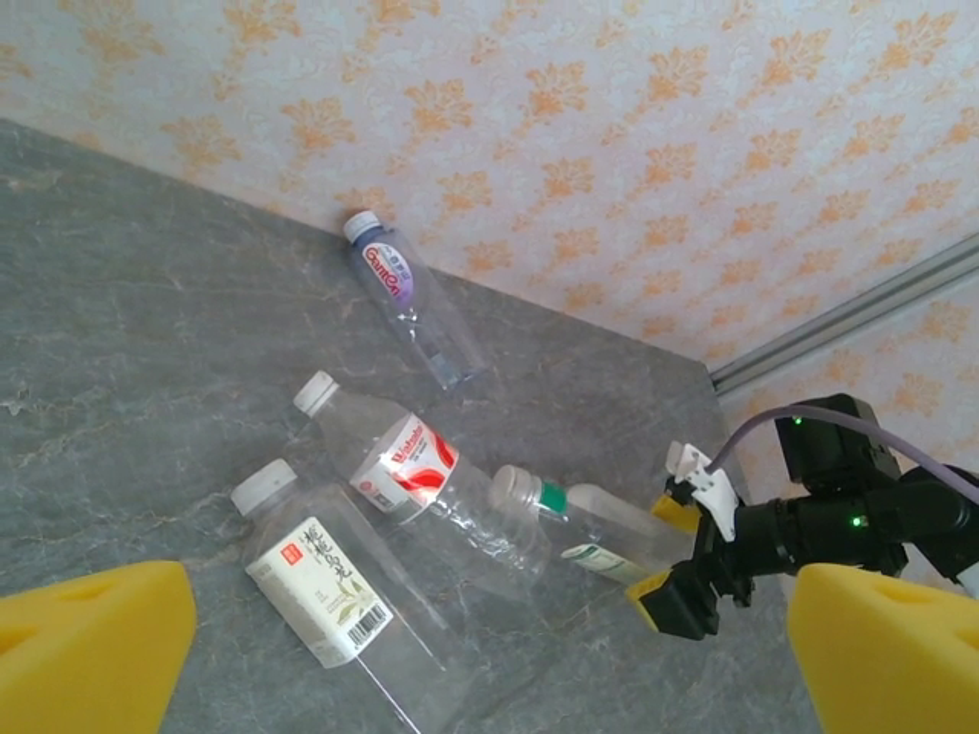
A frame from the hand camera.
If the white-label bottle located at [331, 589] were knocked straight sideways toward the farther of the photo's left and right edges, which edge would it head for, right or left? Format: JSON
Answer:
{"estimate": "right"}
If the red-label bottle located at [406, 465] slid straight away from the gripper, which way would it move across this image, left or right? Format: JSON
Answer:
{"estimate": "left"}
